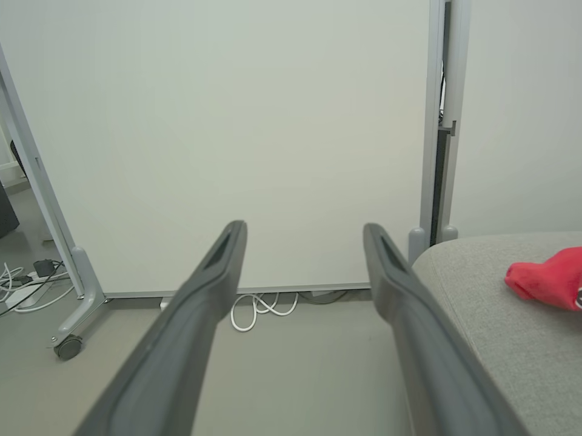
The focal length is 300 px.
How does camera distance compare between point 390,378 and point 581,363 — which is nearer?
point 581,363

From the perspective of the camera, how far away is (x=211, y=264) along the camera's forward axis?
0.296ft

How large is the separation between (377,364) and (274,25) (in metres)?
0.772

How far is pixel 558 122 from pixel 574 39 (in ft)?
0.533

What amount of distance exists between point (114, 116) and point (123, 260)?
0.406 metres

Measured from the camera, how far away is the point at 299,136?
2.236ft

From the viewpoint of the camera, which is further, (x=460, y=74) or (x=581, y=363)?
(x=460, y=74)

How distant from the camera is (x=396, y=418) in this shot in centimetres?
55.2

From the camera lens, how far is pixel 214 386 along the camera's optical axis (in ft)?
2.205

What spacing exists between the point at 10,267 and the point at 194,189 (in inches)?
51.96

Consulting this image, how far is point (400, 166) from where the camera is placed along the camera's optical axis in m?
0.682

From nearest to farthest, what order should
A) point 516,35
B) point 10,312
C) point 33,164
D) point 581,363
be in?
point 581,363, point 516,35, point 33,164, point 10,312

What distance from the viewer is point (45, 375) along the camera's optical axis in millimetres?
763

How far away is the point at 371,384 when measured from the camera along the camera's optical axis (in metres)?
0.627

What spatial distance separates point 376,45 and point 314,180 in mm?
314

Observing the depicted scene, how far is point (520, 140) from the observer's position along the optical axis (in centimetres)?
62.1

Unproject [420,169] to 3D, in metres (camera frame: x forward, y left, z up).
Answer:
(0.679, -0.304, 0.113)

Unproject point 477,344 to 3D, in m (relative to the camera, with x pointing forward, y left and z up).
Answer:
(0.289, -0.190, -0.130)

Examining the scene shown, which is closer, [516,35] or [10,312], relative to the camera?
[516,35]

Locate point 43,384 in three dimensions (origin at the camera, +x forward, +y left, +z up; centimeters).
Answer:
(73.6, 61.3, -41.5)

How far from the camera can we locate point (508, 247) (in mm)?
413

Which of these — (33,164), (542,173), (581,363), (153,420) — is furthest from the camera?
(33,164)

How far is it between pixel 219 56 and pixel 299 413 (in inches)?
29.95
